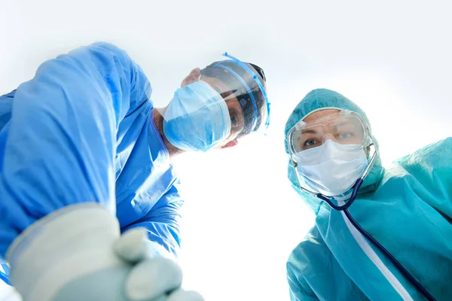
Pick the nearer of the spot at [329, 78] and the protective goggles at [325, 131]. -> the protective goggles at [325, 131]
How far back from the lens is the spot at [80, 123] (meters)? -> 0.460 m
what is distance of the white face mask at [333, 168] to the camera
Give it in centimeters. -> 74.4 cm
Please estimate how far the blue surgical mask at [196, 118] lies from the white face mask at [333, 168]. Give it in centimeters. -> 28.6 cm
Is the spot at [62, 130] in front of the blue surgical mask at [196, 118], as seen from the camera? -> yep
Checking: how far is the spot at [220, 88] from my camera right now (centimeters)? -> 81.9 cm
